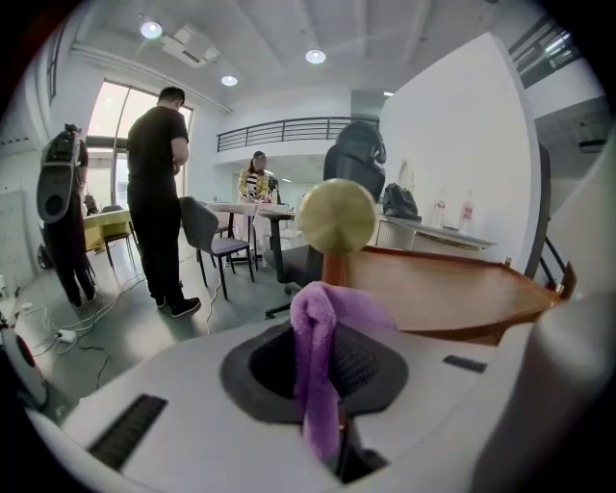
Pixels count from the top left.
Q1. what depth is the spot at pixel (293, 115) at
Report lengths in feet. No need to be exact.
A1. About 11 feet

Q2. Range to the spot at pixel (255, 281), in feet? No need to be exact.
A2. About 4 feet

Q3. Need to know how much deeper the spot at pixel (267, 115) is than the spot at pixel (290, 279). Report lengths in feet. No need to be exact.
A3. About 9 feet

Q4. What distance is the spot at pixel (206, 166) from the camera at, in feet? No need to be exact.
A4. About 13 feet

